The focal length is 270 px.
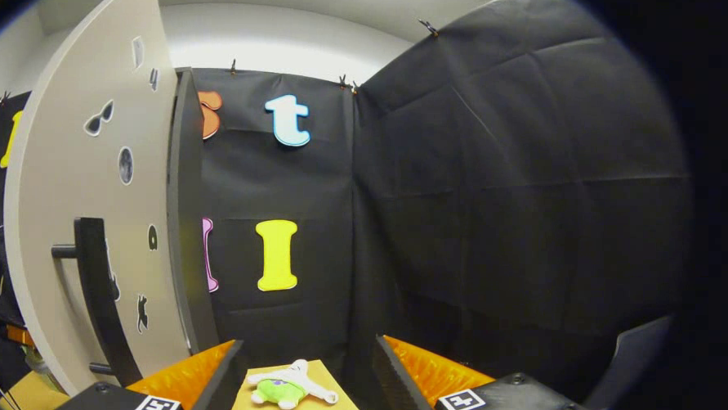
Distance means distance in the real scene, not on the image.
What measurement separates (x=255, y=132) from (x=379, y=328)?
922 mm

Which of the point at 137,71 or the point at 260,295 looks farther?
the point at 260,295

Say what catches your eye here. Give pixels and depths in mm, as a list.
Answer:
- cabinet door (100,194): 118 mm

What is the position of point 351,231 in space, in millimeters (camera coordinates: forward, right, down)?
(1029, -47, 117)

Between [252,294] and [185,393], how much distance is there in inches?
32.80

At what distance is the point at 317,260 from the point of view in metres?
0.938

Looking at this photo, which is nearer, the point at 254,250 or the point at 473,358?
the point at 473,358

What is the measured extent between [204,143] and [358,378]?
1214 mm

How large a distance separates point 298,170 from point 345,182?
0.652ft

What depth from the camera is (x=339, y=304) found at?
38.46 inches

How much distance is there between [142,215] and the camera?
0.208 metres

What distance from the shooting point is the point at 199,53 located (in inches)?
28.98

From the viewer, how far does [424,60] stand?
0.700m

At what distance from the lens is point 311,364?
68.6 cm

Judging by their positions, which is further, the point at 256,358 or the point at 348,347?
the point at 348,347

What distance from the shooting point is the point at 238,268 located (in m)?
0.772

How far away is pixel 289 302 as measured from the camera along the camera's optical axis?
2.826ft

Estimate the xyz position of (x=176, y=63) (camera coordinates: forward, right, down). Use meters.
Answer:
(0.676, -0.665, -0.654)
